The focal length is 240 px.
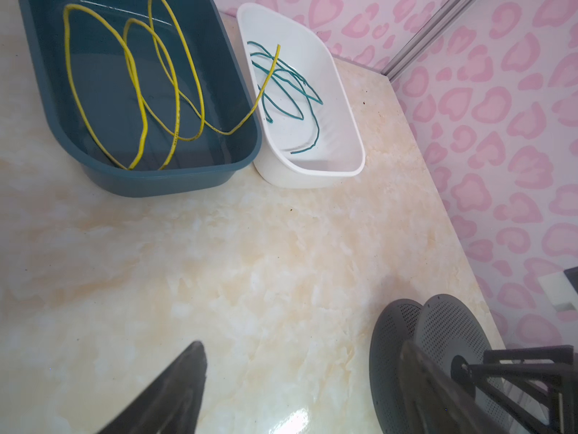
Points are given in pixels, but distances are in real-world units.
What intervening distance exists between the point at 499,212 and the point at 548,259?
0.400 feet

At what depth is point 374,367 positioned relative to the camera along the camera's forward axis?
0.313m

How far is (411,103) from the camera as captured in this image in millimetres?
660

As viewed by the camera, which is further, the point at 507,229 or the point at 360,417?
the point at 507,229

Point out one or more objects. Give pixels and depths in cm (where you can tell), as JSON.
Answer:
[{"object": "white tray", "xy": [312, 179], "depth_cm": 30.1}, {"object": "yellow wire", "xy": [142, 129]}, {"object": "green cord", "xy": [315, 123]}, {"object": "blue tray", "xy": [158, 183]}]

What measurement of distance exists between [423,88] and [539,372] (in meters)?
0.638

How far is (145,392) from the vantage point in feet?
0.237

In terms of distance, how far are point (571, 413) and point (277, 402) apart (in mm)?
240

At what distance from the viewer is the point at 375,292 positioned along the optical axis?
1.182 ft

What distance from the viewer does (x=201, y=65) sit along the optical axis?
31.9cm

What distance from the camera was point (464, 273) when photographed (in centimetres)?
51.7

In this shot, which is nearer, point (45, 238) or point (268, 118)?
point (45, 238)

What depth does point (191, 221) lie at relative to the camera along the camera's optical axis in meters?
0.259

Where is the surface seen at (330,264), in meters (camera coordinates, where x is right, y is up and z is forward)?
(0.057, -0.062, 0.333)

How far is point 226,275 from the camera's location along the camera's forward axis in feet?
0.850

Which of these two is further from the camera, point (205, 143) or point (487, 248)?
point (487, 248)

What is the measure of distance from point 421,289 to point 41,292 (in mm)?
481

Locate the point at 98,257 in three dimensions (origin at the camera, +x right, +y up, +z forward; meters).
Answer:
(-0.160, -0.032, 0.212)
